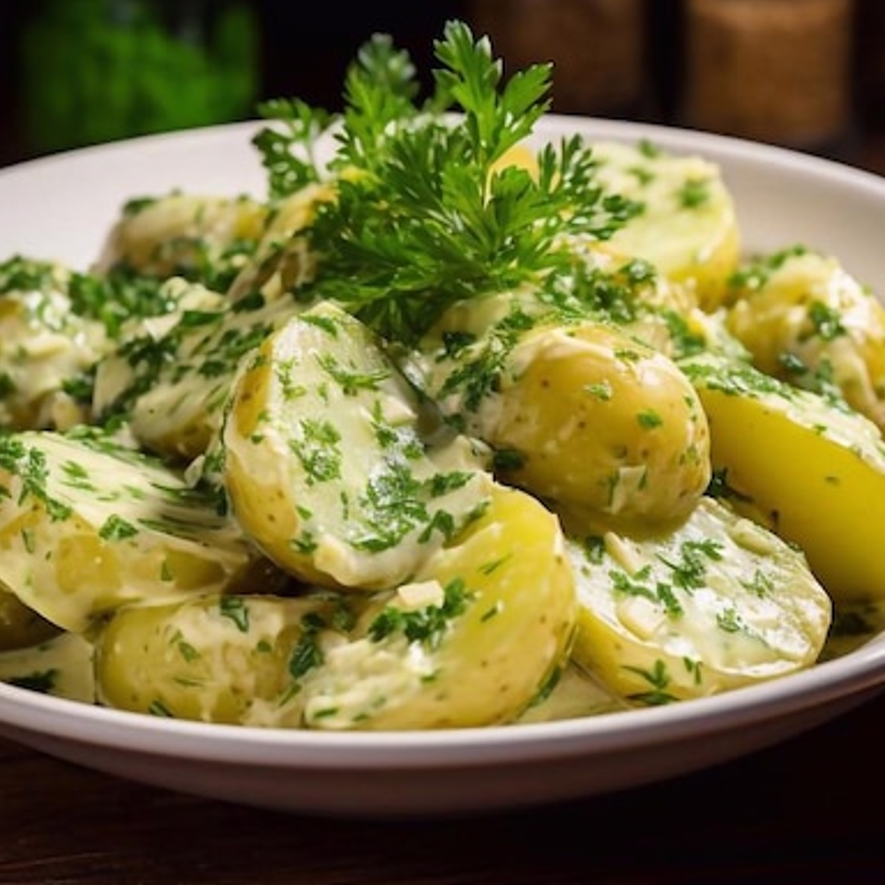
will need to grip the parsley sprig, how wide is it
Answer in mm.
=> Approximately 60mm.
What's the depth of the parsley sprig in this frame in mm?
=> Somewhere near 524mm.
